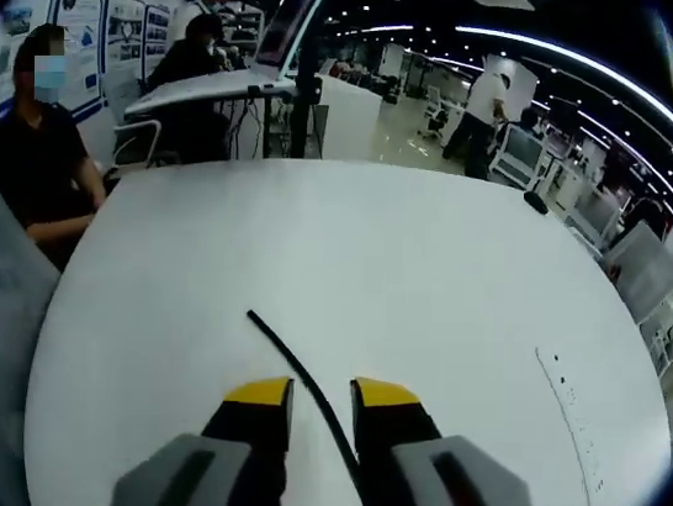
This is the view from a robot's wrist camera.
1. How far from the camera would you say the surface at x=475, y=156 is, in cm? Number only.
278.4
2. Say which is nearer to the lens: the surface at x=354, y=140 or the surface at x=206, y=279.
surface at x=206, y=279
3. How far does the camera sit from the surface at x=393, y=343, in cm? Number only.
21.7
